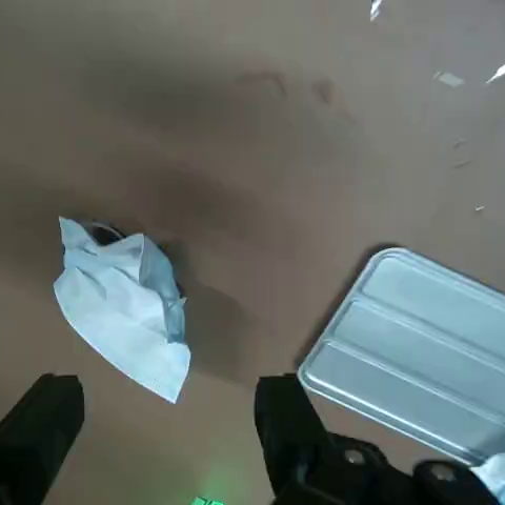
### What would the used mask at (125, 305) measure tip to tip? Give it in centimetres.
Maybe 16.1 centimetres.

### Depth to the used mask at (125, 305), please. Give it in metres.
Around 0.338 metres.

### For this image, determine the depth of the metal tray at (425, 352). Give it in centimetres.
Looks like 32.4 centimetres.

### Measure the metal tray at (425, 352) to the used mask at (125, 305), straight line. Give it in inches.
It's about 9.7 inches.

